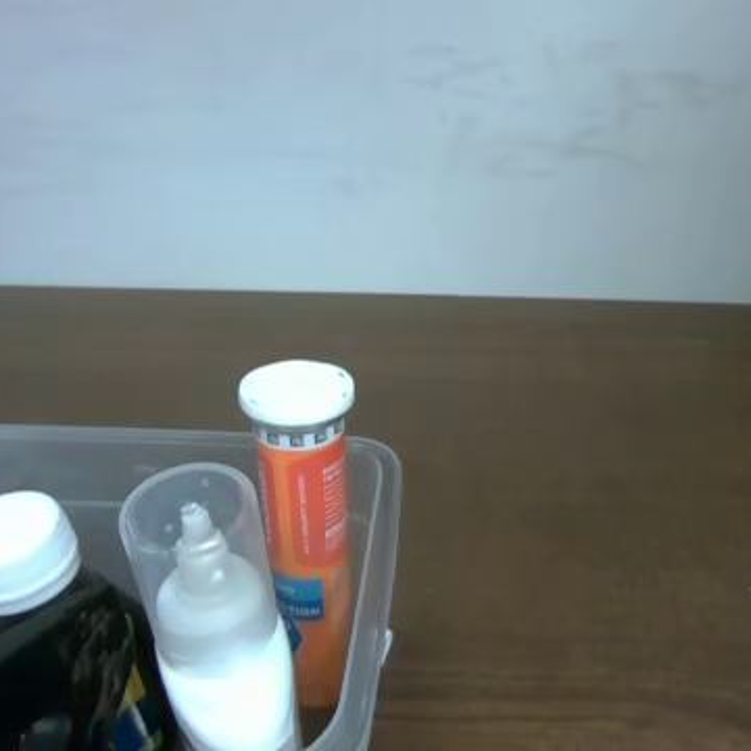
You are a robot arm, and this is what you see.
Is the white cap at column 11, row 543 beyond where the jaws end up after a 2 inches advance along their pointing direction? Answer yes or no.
yes
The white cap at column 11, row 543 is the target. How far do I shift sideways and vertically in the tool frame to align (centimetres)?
left 12.1 / down 4.7
